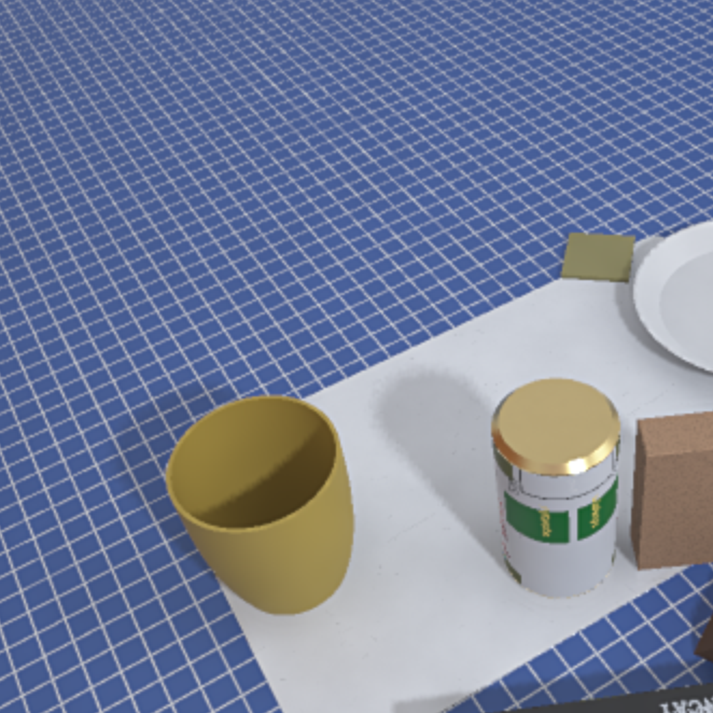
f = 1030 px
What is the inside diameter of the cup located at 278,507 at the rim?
8.9 centimeters
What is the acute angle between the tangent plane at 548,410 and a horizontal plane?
0°
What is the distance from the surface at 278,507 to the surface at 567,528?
19.6 centimeters
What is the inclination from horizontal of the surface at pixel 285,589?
82°
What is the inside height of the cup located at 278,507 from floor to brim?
9.9 centimeters
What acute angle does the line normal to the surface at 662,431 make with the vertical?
0°
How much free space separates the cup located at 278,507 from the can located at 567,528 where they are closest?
8.1 centimeters
